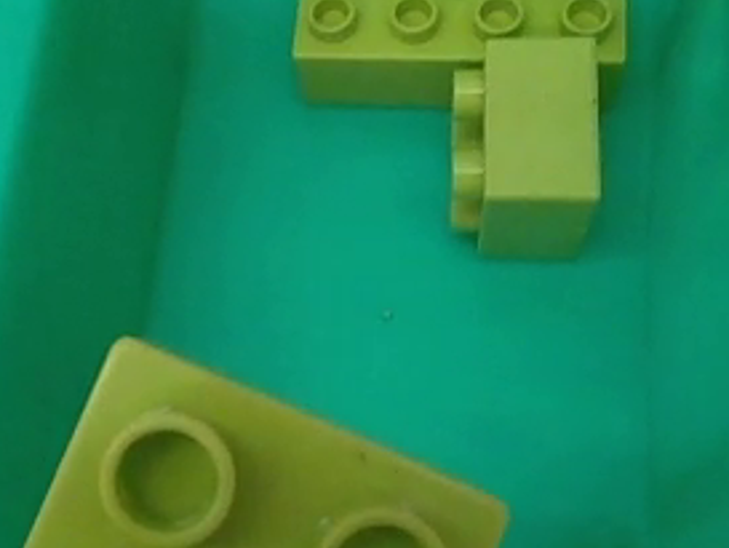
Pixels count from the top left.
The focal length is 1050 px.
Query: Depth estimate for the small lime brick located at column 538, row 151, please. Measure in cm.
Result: Looking through the camera, the small lime brick located at column 538, row 151 is about 19.0 centimeters away.
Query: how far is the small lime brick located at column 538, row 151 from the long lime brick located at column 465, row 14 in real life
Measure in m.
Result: The distance from the long lime brick located at column 465, row 14 to the small lime brick located at column 538, row 151 is 0.038 meters.
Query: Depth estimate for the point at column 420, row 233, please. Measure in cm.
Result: The distance between the lens and the point at column 420, row 233 is 21.8 centimeters.
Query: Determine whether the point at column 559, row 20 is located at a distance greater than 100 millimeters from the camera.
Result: yes
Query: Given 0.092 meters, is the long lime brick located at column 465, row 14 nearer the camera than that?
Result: no
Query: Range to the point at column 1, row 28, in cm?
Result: The point at column 1, row 28 lies at roughly 15.2 centimeters from the camera.
